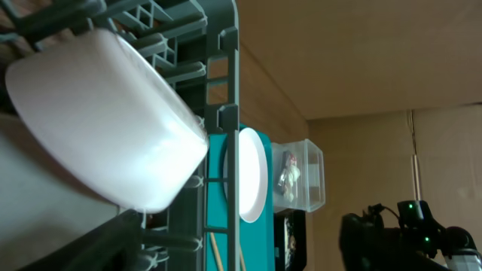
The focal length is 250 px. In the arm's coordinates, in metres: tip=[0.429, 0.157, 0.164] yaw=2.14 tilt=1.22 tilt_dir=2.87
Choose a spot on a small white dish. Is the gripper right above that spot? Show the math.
Small white dish: at (253, 164)
Where the gripper would land: (26, 206)
Offset right in the image ≈ 0.405 m
Offset up in the image ≈ 0.071 m
Image right, in the arm's axes = (cos(yaw), sin(yaw)) = (cos(2.14), sin(2.14)) = (-0.539, 0.842)
Image up, in the arm's axes = (-sin(yaw), cos(yaw)) = (-0.842, -0.539)
Move = offset right · image right + offset up · image up = 0.405 · (-0.539, 0.842) + 0.071 · (-0.842, -0.539) = (-0.278, 0.303) m
Goal = tip + move = (0.429, 0.157) + (-0.278, 0.303) = (0.151, 0.460) m
Length of the move = √((-0.278)² + 0.303²) = 0.411 m
Lined up (within 0.02 m)? 0.411 ≥ 0.02, so no
